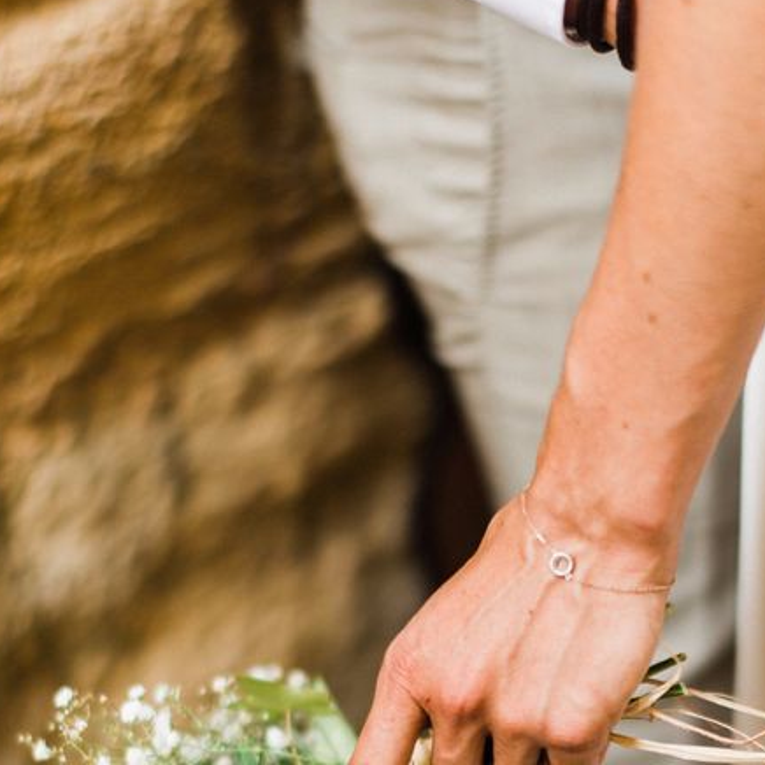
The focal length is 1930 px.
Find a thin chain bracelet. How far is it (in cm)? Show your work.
Position in the image: (569, 562)
Endpoints: (521, 514), (667, 592)
Span in the image = √((667 − 521)² + (592 − 514)²) = 166 px
True span ≈ 6.4 cm
Distance from the camera = focal length × true span / span in the image = 1930 × 6.4 / 166 = 74.4 cm
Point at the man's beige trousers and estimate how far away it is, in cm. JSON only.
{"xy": [495, 221], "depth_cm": 95.5}
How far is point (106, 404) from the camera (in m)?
0.95
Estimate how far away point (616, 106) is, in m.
0.92
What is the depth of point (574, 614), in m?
0.74
